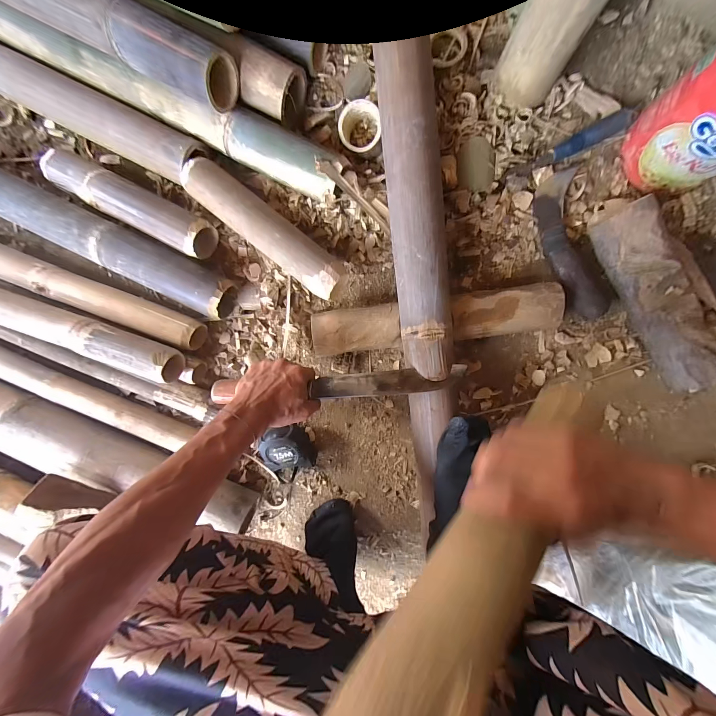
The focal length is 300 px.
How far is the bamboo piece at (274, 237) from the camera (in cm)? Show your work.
Opposite edges: (184, 165), (343, 292)
Real size ≈ 30.8 cm
Apparent size = √((343 - 184)² + (292 - 165)²) = 203 px
Depth = focal length × real size / apparent size = 300 × 30.8 / 203 = 45.5 cm
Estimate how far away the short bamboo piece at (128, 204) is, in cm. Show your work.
Opposite edges: (41, 158), (216, 248)
Real size ≈ 32.4 cm
Apparent size = √((216 - 41)² + (248 - 158)²) = 197 px
Depth = focal length × real size / apparent size = 300 × 32.4 / 197 = 49.3 cm
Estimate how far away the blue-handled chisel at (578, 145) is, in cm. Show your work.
Opposite edges: (501, 180), (637, 115)
Real size ≈ 21.5 cm
Apparent size = √((637 - 501)² + (180 - 115)²) = 151 px
Depth = focal length × real size / apparent size = 300 × 21.5 / 151 = 42.7 cm
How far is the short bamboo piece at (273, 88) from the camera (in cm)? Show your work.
Opposite edges: (240, 37), (299, 128)
Real size ≈ 15.7 cm
Apparent size = √((299 - 240)² + (128 - 37)²) = 108 px
Depth = focal length × real size / apparent size = 300 × 15.7 / 108 = 43.6 cm
